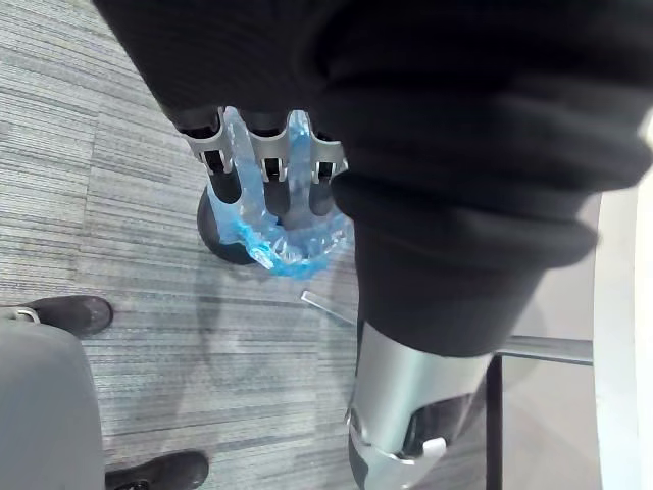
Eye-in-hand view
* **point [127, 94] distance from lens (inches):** 21.1
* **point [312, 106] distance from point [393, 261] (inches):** 1.5
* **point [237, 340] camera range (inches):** 23.5
